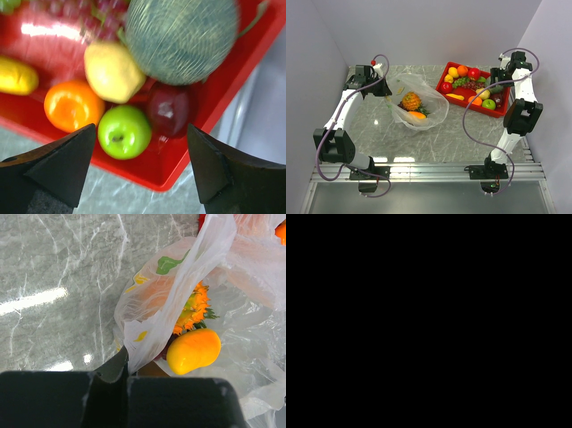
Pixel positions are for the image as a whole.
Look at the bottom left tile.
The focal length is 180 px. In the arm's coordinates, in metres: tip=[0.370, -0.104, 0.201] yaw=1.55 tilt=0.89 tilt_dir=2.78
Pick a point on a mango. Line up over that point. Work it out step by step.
Mango: at (193, 350)
Spot straight below the gripper: (101, 325)
Error right in the picture ≈ 0.123 m
Error up in the picture ≈ -0.031 m
Picture right, in the arm's axes = (cos(yaw), sin(yaw)) = (cos(1.55), sin(1.55)) = (0.021, 1.000)
Picture up, in the arm's axes = (-sin(yaw), cos(yaw)) = (-1.000, 0.021)
Move = error right × picture right + error up × picture up = 0.123 × (0.021, 1.000) + (-0.031) × (-1.000, 0.021) = (0.034, 0.122) m
Target = tip + move = (0.370, -0.104) + (0.034, 0.122) = (0.404, 0.018) m
Distance to move = √(0.034² + 0.122²) = 0.127 m
Lined up to begin with (within 0.02 m)? 0.127 ≥ 0.02, so no
